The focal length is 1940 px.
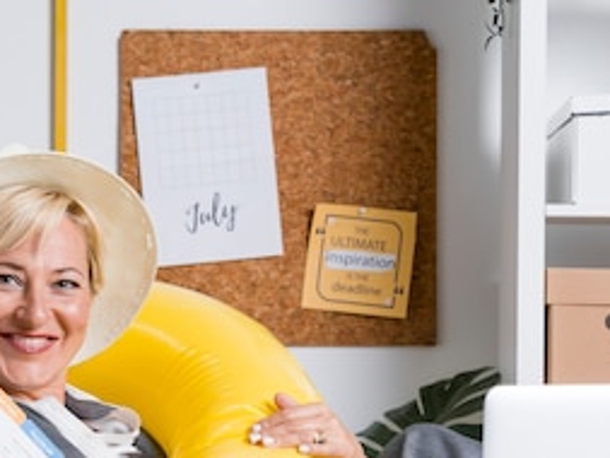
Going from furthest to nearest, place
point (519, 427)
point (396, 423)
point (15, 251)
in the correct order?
point (396, 423) → point (15, 251) → point (519, 427)

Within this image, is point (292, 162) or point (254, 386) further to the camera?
point (292, 162)

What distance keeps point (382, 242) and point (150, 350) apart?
0.72m

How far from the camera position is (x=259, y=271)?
3.49m

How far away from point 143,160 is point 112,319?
0.68 m

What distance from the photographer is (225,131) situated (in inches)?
138

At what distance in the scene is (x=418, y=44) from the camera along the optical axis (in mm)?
3496

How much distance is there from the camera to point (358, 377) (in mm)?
3483

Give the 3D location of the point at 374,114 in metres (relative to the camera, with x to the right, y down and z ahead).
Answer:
(0.13, -0.21, 3.50)

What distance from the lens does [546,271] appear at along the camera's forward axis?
124 inches

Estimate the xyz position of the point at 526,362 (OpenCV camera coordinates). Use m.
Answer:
(0.36, 0.22, 3.10)

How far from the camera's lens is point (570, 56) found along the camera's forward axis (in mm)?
3505

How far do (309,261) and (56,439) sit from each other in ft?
3.63

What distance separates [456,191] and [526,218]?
16.0 inches

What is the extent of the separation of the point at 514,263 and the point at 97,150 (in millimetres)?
821

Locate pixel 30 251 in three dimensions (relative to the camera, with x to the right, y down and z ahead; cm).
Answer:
(-37, 3, 260)

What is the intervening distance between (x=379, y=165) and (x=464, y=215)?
179 millimetres

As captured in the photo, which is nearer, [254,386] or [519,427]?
[519,427]

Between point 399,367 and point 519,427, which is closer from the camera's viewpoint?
point 519,427

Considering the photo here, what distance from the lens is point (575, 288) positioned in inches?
123

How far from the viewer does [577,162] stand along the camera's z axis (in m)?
3.13

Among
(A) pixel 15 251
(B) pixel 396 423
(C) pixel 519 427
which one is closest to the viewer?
(C) pixel 519 427

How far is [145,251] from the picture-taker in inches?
110
